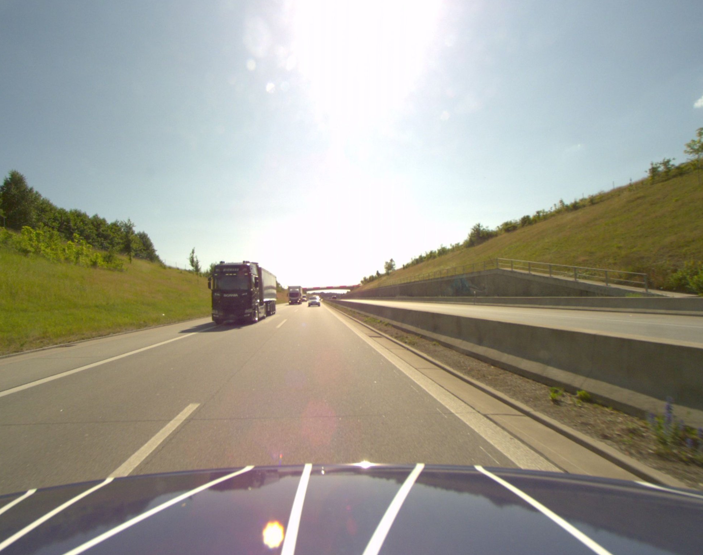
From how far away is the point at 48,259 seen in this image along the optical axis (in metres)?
23.4

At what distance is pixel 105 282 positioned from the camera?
24.4 metres

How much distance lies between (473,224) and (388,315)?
73.9 meters

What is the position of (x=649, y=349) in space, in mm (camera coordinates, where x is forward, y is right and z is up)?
(8535, 6732, -1707)

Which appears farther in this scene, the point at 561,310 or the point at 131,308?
the point at 561,310

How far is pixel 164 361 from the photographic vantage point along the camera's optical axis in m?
8.34

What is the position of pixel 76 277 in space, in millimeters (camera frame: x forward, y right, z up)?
(22299, -20774, 1)

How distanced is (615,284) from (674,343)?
16994 mm

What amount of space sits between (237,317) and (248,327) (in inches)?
40.6

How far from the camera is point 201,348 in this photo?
1043cm

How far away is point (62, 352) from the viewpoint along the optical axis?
10141mm

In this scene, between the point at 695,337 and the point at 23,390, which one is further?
the point at 695,337

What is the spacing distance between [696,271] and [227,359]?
26257mm

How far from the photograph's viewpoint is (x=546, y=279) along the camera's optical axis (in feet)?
94.3

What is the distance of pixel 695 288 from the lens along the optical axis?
67.7 ft

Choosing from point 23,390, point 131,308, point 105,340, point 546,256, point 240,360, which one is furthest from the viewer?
point 546,256

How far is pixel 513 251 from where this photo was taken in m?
46.3

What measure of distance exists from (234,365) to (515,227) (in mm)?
72345

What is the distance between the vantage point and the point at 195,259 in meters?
64.3

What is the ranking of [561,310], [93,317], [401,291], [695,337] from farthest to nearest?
[401,291]
[561,310]
[93,317]
[695,337]

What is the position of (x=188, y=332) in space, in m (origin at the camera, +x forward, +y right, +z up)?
(15.24, -8.11, -2.75)

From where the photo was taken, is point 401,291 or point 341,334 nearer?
point 341,334

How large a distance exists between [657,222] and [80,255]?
51.0 metres
